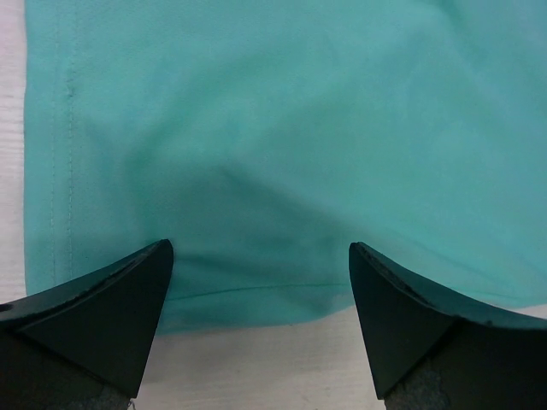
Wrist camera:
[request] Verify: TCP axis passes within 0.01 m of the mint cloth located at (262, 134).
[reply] no
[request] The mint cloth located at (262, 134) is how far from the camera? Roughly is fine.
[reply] about 0.16 m
